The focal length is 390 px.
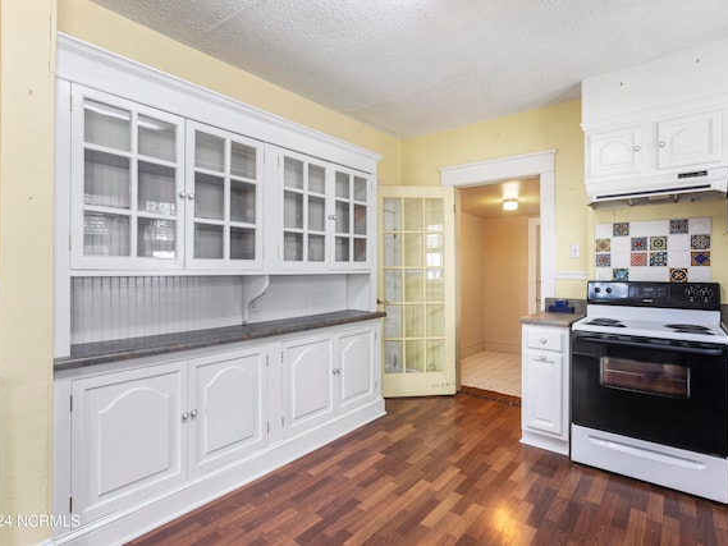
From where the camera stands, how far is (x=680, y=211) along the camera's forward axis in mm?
2566

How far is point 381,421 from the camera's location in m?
3.13

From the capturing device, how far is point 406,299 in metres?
3.74

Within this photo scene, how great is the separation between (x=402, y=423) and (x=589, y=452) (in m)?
1.29

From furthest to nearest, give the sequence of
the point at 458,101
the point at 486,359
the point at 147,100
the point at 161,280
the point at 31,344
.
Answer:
the point at 486,359 > the point at 458,101 > the point at 161,280 > the point at 147,100 > the point at 31,344

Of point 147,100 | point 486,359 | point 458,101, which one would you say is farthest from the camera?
point 486,359

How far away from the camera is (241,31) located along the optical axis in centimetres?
228

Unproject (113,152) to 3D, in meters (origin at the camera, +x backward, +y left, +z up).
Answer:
(-1.86, 1.17, 0.56)

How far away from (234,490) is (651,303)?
286 cm

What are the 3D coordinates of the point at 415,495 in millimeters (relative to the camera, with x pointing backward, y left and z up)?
(-2093, -278, -1199)

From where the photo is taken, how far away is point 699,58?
7.62ft

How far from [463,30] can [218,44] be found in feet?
4.85

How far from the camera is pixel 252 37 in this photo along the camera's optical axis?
234 cm

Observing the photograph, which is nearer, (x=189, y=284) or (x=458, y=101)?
(x=189, y=284)

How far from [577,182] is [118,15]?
323 centimetres

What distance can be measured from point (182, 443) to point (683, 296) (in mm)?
3102

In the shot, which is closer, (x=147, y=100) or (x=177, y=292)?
(x=147, y=100)

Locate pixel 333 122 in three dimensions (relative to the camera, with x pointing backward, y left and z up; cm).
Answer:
(-341, 26, 132)

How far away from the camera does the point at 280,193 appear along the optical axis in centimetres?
254

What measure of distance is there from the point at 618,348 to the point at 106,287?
2876 millimetres

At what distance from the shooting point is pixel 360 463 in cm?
246

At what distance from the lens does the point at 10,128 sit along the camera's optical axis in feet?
4.96

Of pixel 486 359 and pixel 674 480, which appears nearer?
pixel 674 480
